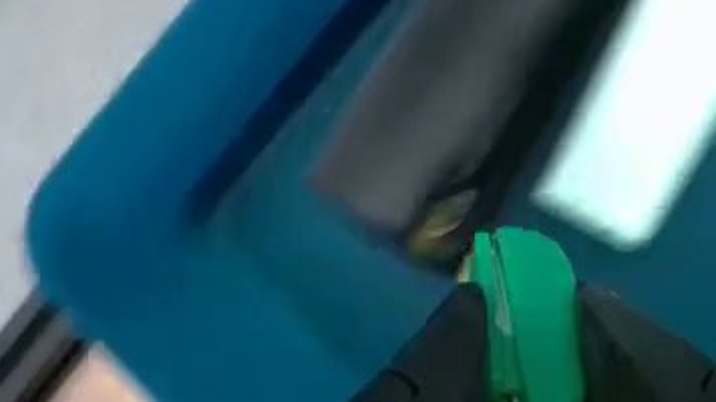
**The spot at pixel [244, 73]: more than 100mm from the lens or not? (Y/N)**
Y

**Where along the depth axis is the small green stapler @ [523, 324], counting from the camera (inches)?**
3.8in

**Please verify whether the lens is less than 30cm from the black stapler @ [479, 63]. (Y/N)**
Y

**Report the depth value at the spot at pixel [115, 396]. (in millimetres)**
234mm

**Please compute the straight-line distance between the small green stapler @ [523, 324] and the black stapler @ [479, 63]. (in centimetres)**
6.5cm

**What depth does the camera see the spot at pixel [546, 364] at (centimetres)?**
9.4cm

